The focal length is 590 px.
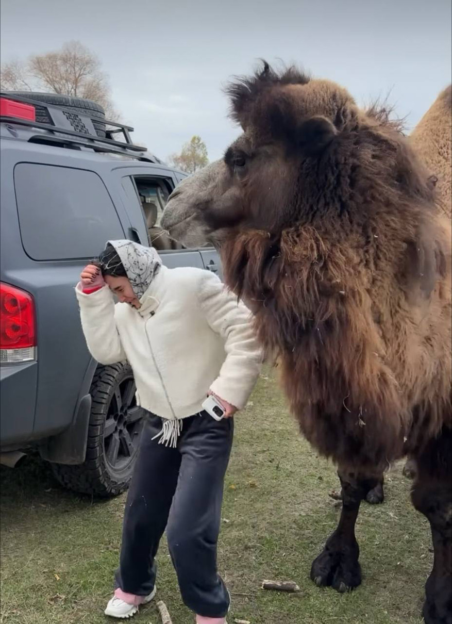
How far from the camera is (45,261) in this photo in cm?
361

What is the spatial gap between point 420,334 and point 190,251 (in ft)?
12.5

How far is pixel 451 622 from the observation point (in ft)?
9.33

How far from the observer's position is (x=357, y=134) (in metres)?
2.14

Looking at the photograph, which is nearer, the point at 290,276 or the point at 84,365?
the point at 290,276

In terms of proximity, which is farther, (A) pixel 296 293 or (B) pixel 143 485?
(B) pixel 143 485

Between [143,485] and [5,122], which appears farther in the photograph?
[5,122]

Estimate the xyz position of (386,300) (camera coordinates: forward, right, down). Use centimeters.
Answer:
(207, 56, -4)

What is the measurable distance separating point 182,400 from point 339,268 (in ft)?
3.38

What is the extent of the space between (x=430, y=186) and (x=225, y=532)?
2.64m

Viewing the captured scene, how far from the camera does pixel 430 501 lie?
8.62 ft

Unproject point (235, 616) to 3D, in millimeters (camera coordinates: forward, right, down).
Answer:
(3047, 50, 1563)

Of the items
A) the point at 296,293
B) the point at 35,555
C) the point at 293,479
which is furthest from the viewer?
the point at 293,479

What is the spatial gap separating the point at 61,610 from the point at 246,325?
1.87 metres

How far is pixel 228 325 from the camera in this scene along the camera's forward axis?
2.58 metres

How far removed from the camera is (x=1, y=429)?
127 inches

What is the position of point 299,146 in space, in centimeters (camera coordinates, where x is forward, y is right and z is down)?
(215, 27, -60)

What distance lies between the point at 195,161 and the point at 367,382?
39786 mm

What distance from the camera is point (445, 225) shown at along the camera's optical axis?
7.13 ft

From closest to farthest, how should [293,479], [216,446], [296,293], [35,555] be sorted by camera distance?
[296,293]
[216,446]
[35,555]
[293,479]

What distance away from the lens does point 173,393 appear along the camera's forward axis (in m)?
2.69

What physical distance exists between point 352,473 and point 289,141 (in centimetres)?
151

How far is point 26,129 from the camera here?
4016 mm
